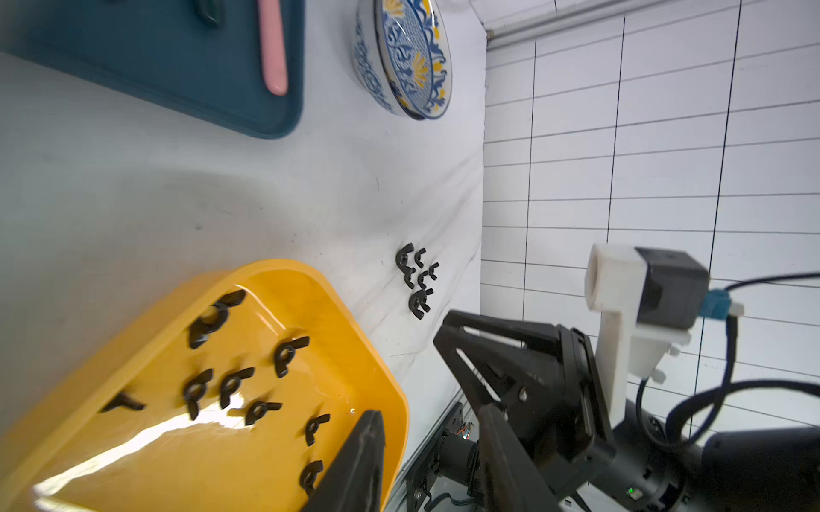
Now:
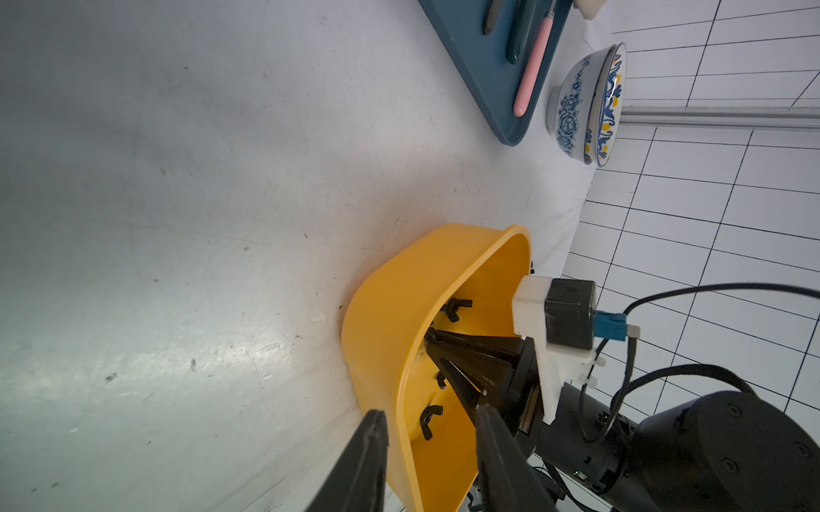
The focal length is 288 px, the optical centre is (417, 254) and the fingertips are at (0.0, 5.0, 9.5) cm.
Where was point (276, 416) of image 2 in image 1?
out of view
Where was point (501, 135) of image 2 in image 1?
[257, 128]
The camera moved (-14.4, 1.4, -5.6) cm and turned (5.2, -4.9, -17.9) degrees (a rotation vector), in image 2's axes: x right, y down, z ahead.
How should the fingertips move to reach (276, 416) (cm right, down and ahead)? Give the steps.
Same point in image 1: out of view, so can't triangulate
Depth ≈ 16.7 cm
Right of the camera ≈ -8.3 cm
Down from the camera ≈ 8.8 cm
From the fingertips = (right, down, depth) − fingertips = (-8.3, 8.8, 16.7) − (0.0, 5.0, 9.5) = (-8.3, 3.8, 7.2) cm
Is that point where the fingertips would close? no
